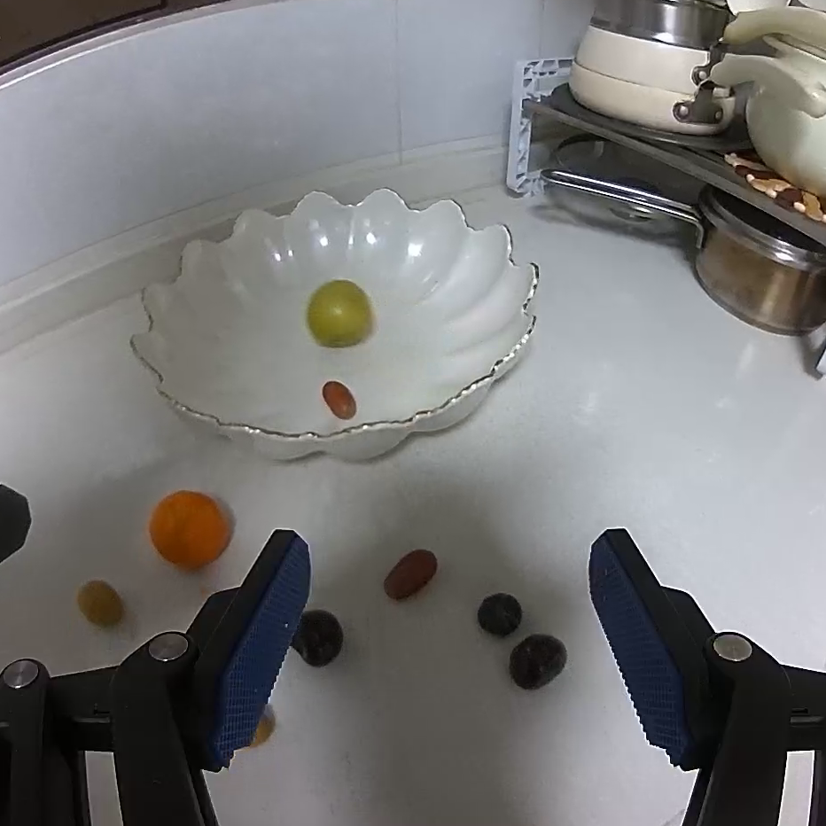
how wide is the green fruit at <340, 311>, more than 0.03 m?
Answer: yes
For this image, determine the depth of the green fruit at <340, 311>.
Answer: That's 0.385 m.
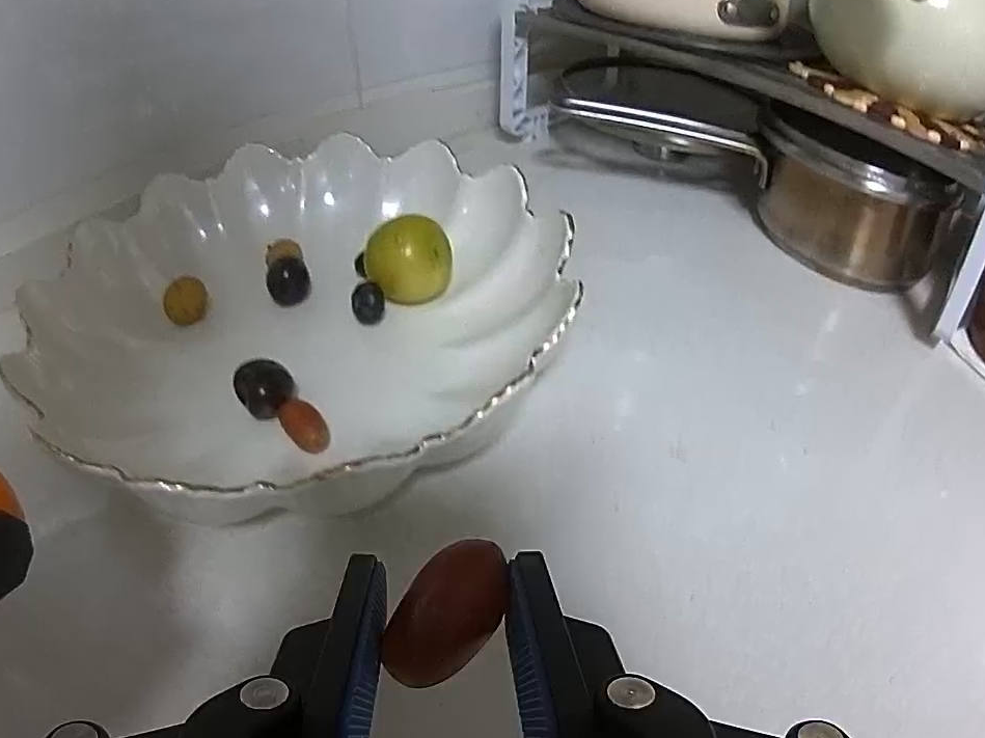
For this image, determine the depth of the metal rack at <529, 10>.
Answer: That's 0.445 m.
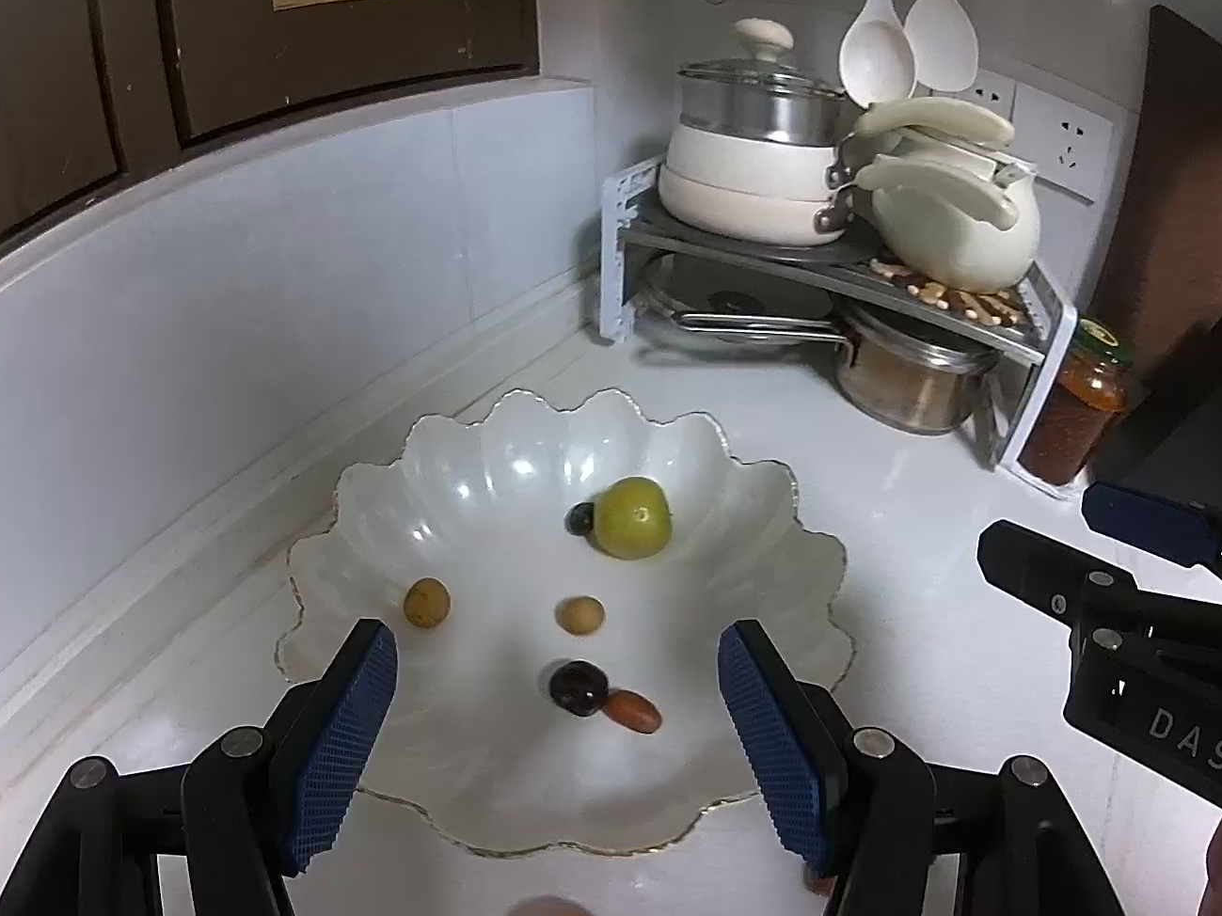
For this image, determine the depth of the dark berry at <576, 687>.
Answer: That's 0.266 m.
